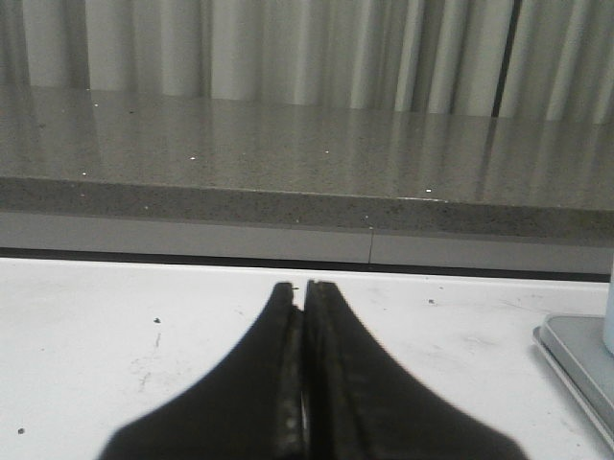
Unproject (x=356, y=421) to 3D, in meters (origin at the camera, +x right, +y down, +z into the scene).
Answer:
(0.007, 0.029, 0.064)

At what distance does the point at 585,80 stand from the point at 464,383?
996 mm

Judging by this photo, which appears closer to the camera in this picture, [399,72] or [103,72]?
[103,72]

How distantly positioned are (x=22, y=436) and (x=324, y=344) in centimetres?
31.7

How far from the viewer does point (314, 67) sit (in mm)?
1081

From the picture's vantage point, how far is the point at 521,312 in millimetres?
497

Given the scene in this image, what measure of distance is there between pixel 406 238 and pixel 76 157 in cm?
41.2

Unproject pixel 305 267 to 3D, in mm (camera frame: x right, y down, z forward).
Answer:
(-3, 71, 563)

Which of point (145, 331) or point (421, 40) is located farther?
point (421, 40)

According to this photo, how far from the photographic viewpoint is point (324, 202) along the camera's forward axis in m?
0.523

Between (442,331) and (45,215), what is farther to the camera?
(45,215)

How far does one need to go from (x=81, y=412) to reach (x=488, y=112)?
1048mm

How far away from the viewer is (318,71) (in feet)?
3.598

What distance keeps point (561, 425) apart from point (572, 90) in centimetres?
99.4

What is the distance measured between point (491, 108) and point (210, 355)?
0.957 m

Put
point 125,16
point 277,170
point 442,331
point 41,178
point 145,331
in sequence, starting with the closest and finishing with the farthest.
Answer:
point 145,331, point 442,331, point 41,178, point 277,170, point 125,16

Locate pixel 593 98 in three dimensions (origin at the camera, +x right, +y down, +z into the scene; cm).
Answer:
(67.6, -26.2, 112.3)

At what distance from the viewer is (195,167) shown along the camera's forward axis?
58.3cm

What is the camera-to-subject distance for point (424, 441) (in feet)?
0.190

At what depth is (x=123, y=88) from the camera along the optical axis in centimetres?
105.4

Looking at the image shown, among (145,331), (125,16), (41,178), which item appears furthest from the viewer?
(125,16)

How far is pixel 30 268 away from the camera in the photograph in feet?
1.686

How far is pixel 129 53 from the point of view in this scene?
3.403 ft
